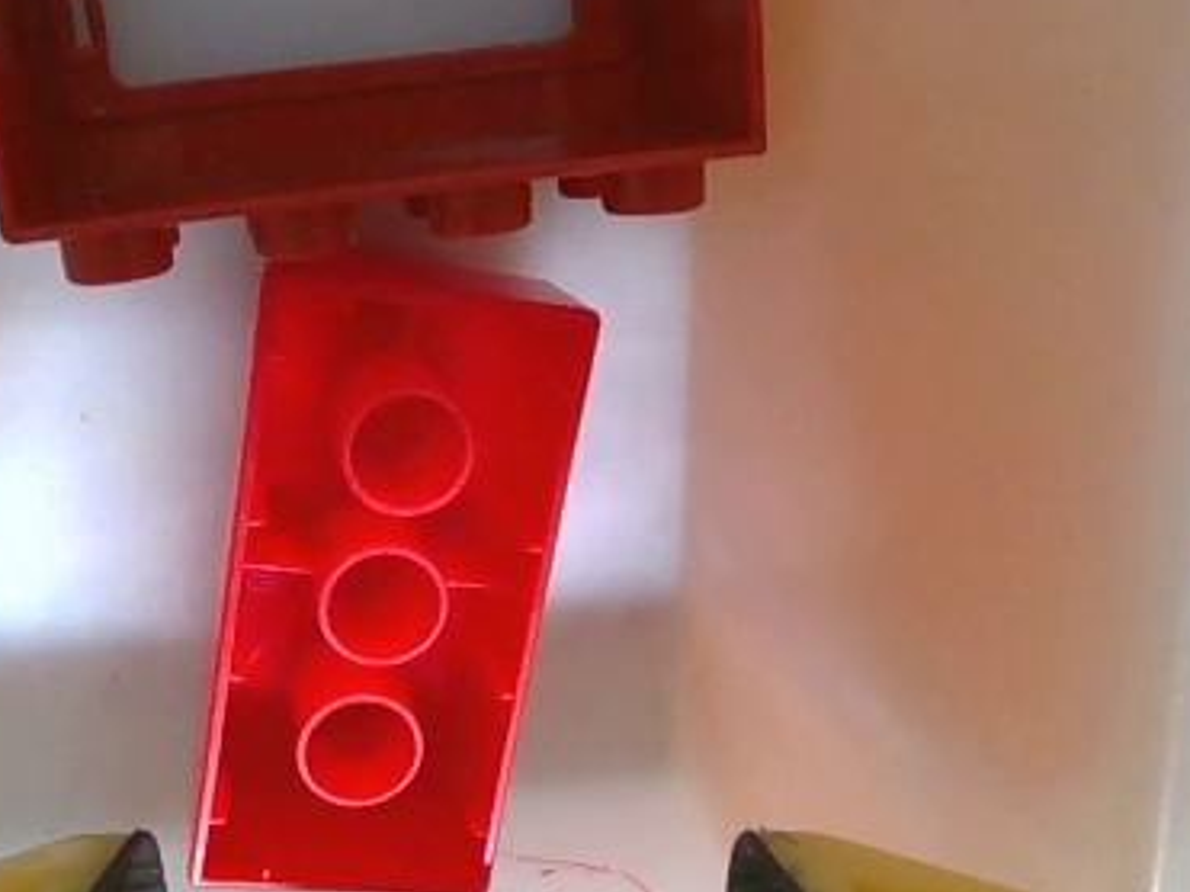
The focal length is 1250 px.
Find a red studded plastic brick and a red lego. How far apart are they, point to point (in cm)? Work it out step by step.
Red studded plastic brick: pixel (418, 393), depth ~ 11.5 cm
Red lego: pixel (617, 104), depth ~ 12.5 cm
Offset in the image plane ~ 3.5 cm
Depth offset = 12.5 - 11.5 = 1.0 cm
Total distance = sqrt(offset in the image plane**2 + depth offset**2) = sqrt(3.5**2 + 1.0**2) = 3.6 cm
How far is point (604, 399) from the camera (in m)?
0.145
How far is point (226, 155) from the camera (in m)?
0.121
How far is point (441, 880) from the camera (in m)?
0.130
